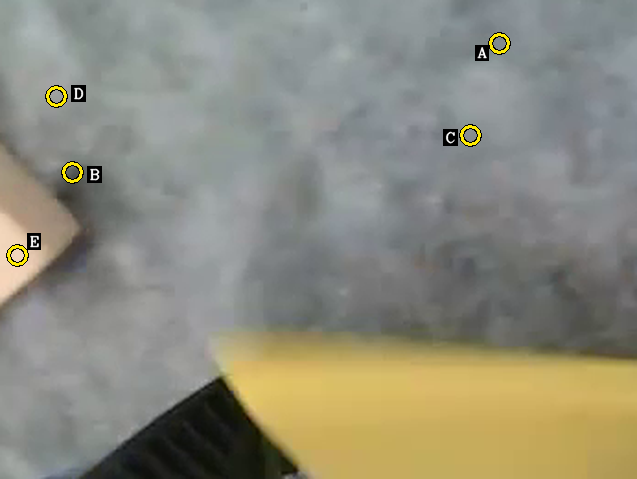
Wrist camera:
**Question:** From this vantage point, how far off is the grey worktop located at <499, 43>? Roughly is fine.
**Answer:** approximately 0.09 meters

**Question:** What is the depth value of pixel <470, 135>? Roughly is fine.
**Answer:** approximately 0.10 meters

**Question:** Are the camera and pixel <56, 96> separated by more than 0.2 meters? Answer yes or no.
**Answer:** no

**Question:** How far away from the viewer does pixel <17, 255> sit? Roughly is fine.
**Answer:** approximately 0.10 meters

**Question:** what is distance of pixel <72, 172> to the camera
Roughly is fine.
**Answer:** approximately 0.10 meters

